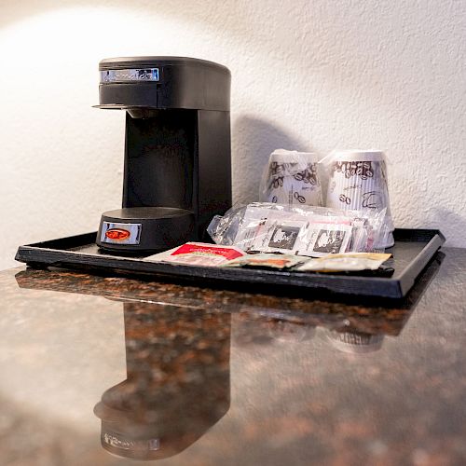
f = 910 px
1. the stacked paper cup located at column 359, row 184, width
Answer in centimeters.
~8.1 centimeters.
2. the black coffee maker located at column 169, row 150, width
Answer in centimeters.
~12.0 centimeters.
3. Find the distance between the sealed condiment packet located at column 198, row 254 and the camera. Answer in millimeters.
~939 millimeters.
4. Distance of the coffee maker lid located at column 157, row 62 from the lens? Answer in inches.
~38.5 inches.
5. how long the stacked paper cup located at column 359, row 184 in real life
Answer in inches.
~4.8 inches.
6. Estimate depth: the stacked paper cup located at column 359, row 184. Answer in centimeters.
~102.4 centimeters.
